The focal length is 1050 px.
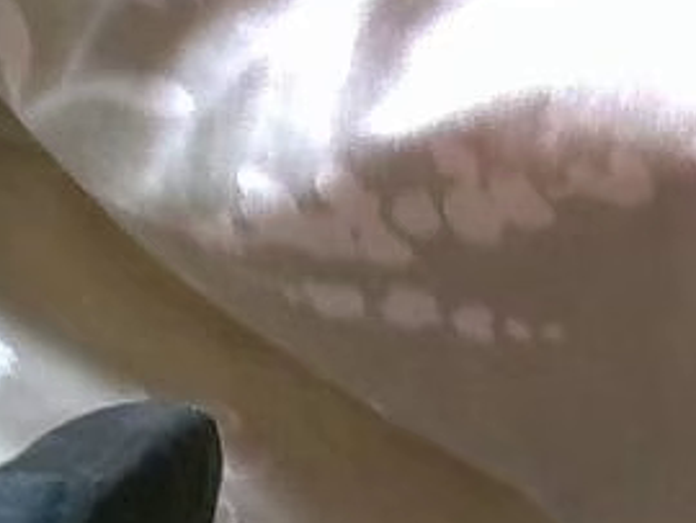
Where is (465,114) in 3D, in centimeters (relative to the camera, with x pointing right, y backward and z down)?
(1.8, -16.0, -2.2)

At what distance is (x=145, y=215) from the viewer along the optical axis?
0.642ft

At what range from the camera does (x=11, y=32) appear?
8.17 inches

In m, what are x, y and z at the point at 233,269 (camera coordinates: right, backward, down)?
(-0.020, -0.193, 0.002)

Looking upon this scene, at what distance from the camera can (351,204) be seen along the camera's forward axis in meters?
0.174

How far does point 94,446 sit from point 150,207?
4.44 inches

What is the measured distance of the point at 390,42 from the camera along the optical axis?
173 millimetres

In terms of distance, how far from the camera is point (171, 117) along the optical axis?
0.192m

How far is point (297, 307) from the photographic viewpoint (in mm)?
196

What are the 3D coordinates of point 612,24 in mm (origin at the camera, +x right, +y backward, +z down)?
(40, -154, -36)

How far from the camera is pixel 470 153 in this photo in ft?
0.530

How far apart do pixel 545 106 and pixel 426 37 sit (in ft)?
0.087

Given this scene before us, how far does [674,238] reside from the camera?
0.502ft

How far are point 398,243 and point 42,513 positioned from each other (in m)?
0.108

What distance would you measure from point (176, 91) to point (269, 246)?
3.2 centimetres

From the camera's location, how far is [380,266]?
180mm

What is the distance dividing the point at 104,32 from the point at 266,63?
0.114 feet

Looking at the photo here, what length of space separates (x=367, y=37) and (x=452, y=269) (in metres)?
0.040
